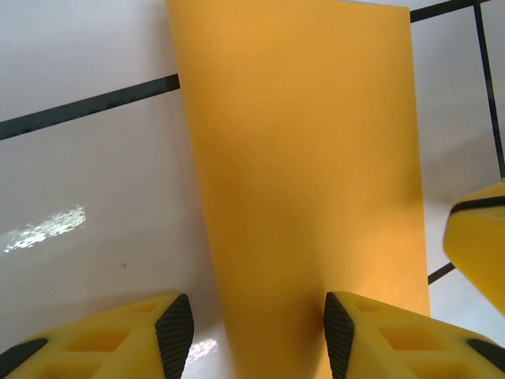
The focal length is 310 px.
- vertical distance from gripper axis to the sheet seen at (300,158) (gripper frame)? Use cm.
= 3.8 up
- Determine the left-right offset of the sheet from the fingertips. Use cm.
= 1.4 right
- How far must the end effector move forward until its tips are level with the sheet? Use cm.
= 2.3
